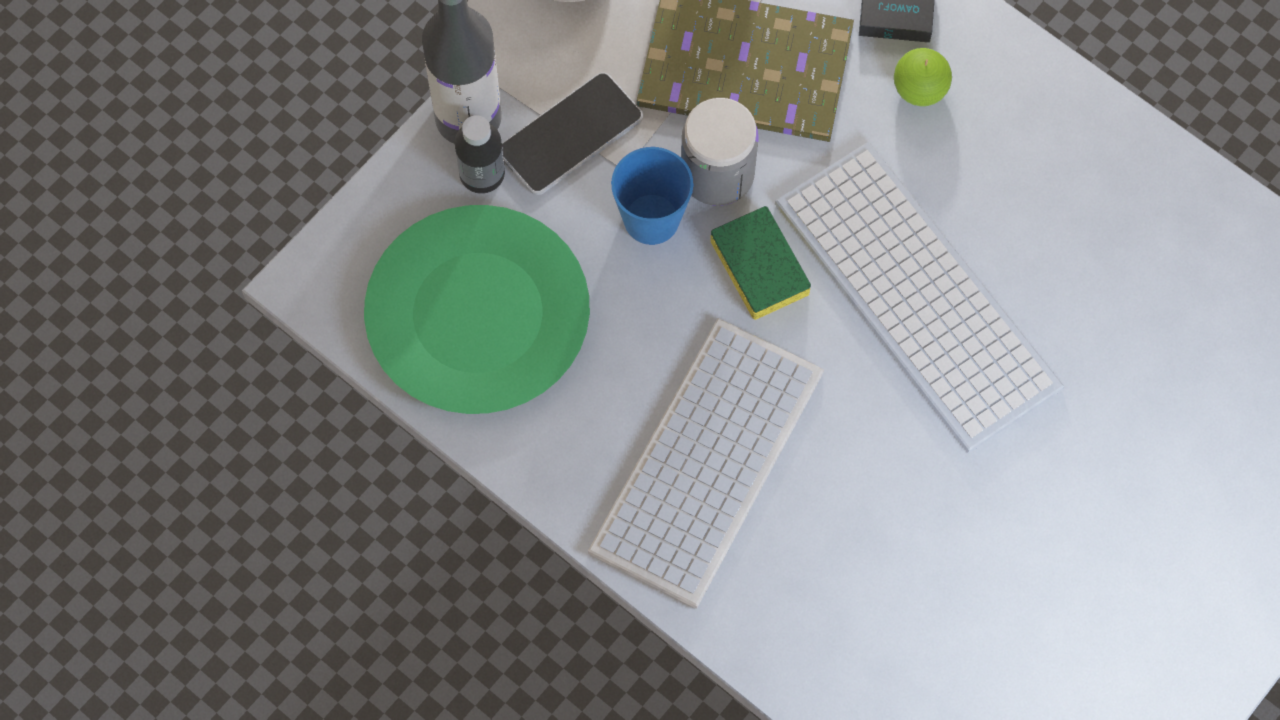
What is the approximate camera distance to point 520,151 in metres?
2.826

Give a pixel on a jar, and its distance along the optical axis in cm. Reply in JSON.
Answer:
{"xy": [720, 150], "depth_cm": 271.2}

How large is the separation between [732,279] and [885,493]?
294 mm

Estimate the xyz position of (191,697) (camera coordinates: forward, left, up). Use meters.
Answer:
(3.299, 0.589, -0.444)

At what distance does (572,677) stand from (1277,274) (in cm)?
108.3

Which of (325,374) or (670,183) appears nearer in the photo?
(670,183)

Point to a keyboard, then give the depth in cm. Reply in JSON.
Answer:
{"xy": [706, 463], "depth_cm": 268.6}

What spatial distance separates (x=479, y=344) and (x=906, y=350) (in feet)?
1.530

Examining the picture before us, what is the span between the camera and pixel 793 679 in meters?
2.619

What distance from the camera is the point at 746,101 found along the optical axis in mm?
2845

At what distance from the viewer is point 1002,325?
9.003ft

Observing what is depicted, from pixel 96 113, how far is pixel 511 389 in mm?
1158

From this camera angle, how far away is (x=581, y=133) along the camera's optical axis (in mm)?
2834

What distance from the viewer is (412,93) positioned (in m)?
3.617

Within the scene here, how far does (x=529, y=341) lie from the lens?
275.0 cm

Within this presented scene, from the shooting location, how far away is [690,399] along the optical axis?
8.899 feet

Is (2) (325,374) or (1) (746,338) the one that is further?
(2) (325,374)

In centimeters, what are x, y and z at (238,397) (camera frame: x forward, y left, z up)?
(344.9, 55.2, -5.2)

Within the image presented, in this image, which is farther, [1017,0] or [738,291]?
[1017,0]
